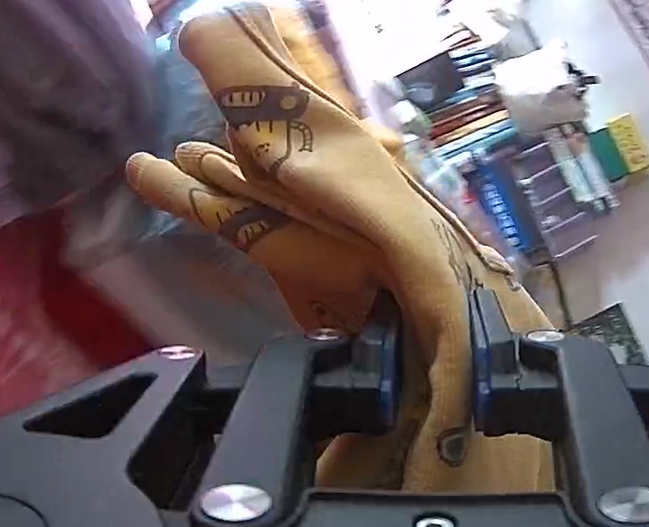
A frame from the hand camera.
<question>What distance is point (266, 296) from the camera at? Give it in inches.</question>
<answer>Approximately 15.6 inches.</answer>
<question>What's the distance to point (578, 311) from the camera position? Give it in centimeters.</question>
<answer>It's about 143.9 centimeters away.</answer>
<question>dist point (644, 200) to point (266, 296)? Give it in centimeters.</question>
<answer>I'd say 126.1 centimeters.</answer>
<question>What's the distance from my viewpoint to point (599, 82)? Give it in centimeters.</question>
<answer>143.1 centimeters from the camera.</answer>
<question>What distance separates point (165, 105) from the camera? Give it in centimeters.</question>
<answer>Around 36.9 centimeters.</answer>
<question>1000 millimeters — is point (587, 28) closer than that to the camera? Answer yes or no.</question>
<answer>no</answer>
